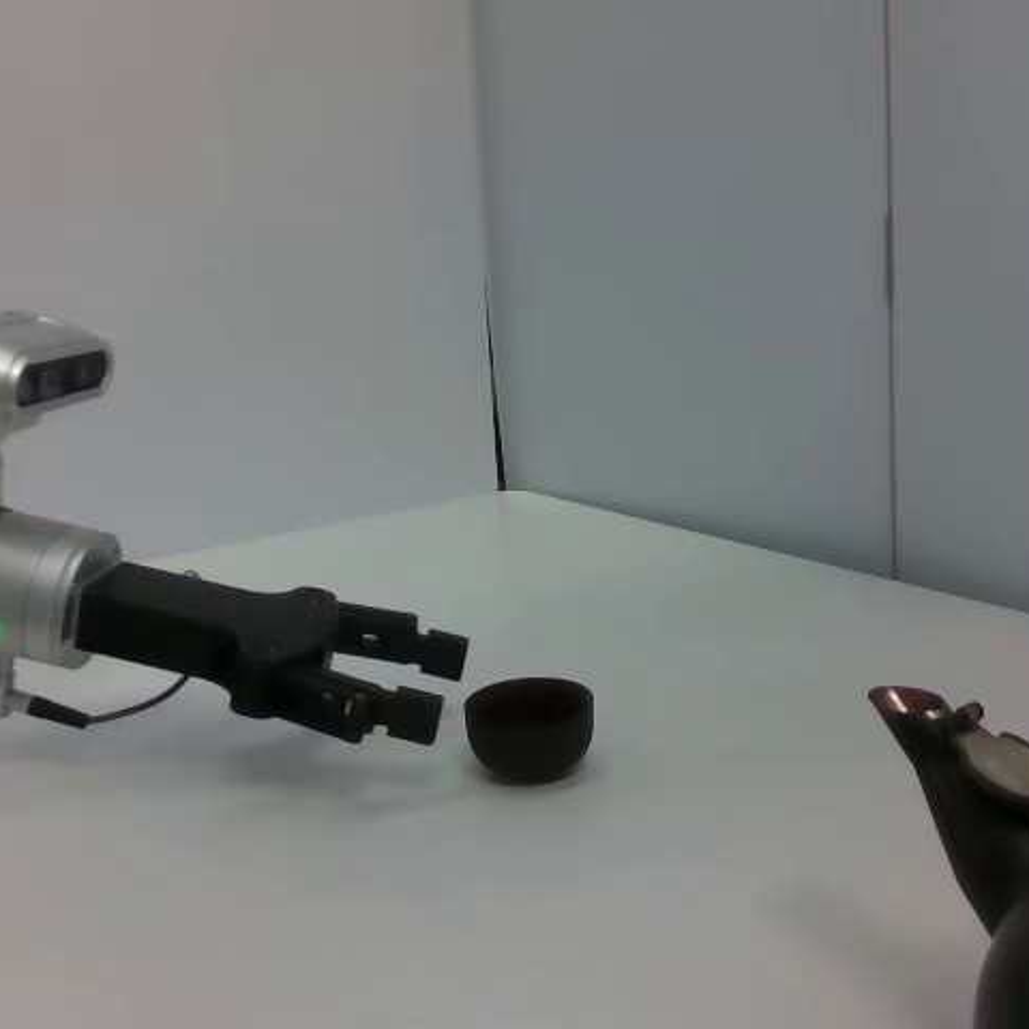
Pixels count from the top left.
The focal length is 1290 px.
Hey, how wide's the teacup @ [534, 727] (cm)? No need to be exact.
approximately 5 centimeters
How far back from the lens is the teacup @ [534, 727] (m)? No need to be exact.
approximately 0.49 meters
